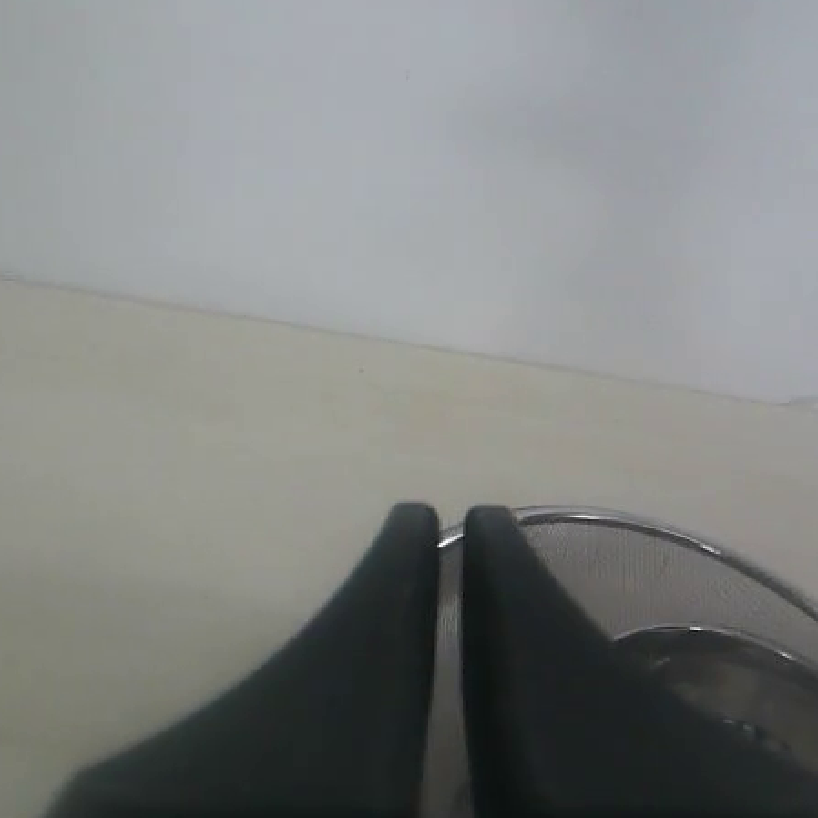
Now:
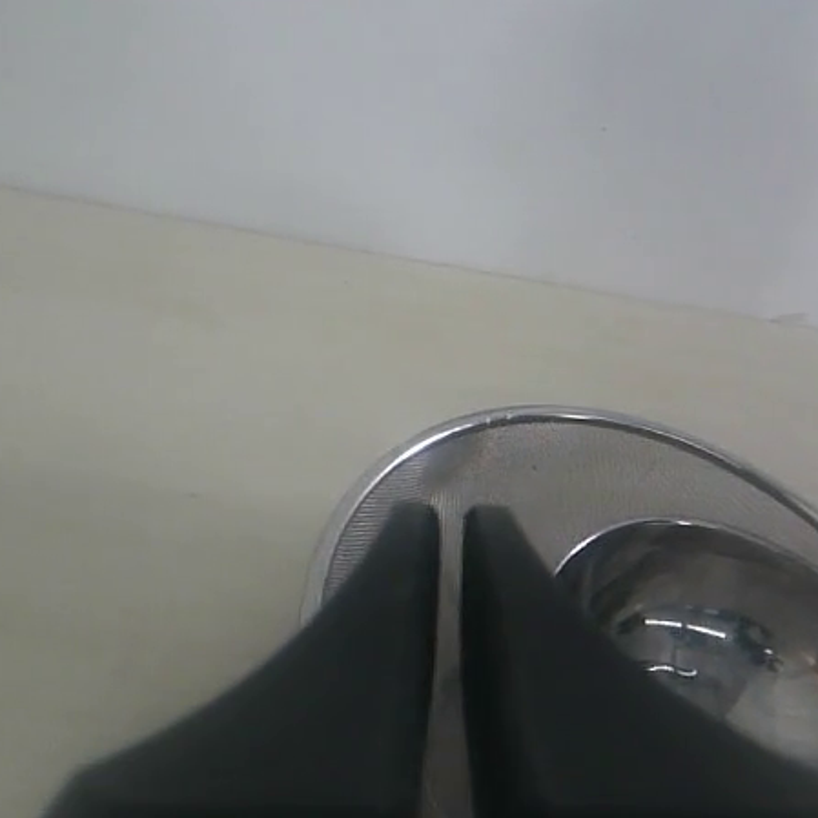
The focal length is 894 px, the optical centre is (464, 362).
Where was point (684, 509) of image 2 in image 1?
[697, 614]
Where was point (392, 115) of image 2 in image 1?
[403, 213]
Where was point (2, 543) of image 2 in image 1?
[11, 649]
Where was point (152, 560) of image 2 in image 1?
[160, 665]
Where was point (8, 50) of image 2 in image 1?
[32, 153]
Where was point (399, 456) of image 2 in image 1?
hidden
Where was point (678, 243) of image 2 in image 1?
[684, 333]
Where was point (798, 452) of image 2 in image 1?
[811, 546]
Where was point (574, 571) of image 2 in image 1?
hidden
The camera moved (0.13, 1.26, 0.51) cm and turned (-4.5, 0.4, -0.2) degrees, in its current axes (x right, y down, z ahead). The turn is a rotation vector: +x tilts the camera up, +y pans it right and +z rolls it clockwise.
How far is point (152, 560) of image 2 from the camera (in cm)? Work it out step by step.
Same point in image 1: (160, 665)
Lens distortion: small
Without the rotation = (160, 665) rotated by (4.5, -0.4, 0.2) degrees = (159, 588)
Disparity in y = 588 - 560 = 28 px
Pixels from centre = 588 - 362 = 226 px
Depth = (focal length * move down - pixels from centre * move ahead) / disparity = (894 * 1.26 - 226 * 0.51) / 28 = (1126.44 - 115.26) / 28 = 1011.18 / 28 = 36.1 cm
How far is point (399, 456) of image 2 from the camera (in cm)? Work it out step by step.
Same point in image 1: hidden, so can't triangulate
Depth ≈ 33.0 cm
